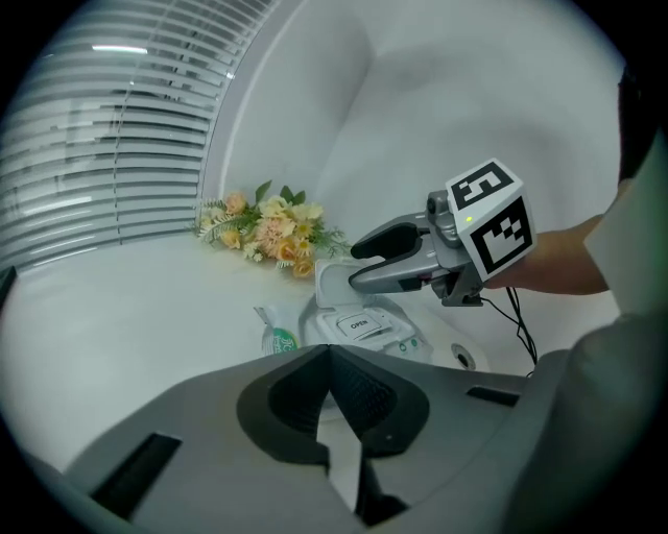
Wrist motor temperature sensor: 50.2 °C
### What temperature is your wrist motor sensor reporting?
My wrist motor sensor is reporting 50.2 °C.

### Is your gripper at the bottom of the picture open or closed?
My gripper looks closed, with its fingertips together.

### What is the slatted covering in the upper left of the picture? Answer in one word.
Blinds

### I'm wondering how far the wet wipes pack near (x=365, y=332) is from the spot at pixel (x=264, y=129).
0.391 meters

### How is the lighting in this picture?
The scene is brightly and fairly evenly lit.

